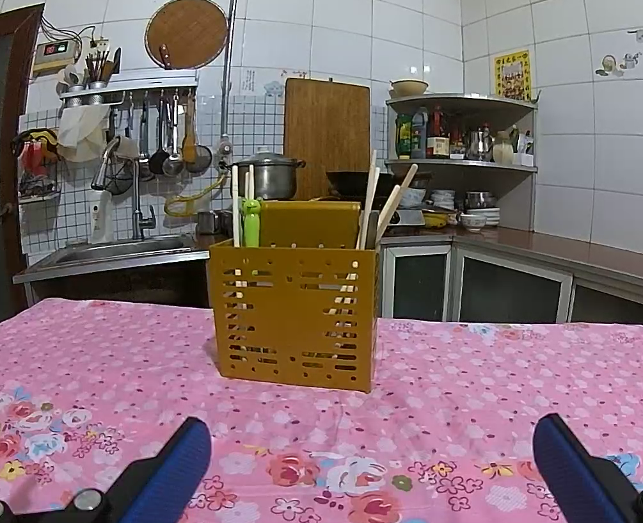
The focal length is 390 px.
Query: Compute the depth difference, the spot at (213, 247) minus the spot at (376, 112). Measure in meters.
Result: -1.55 meters, approximately.
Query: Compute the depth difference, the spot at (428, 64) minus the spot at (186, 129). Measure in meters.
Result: 0.45 meters, approximately.
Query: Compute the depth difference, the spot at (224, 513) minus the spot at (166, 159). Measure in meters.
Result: -1.24 meters, approximately.
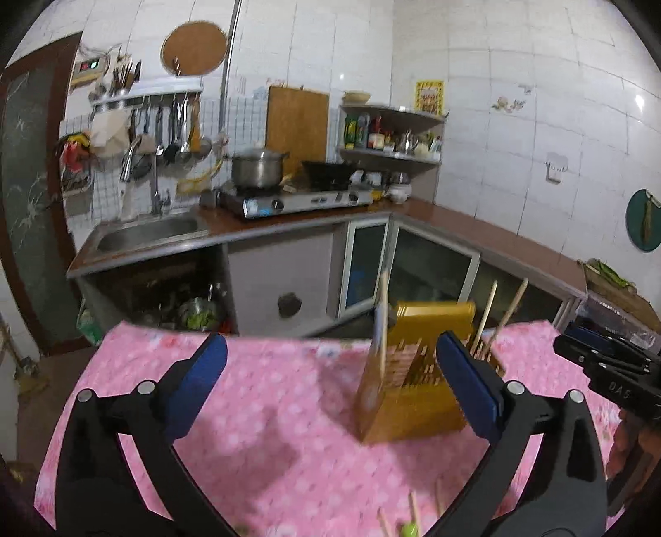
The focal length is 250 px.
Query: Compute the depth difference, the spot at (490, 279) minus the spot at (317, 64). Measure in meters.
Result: -0.28 meters, approximately.
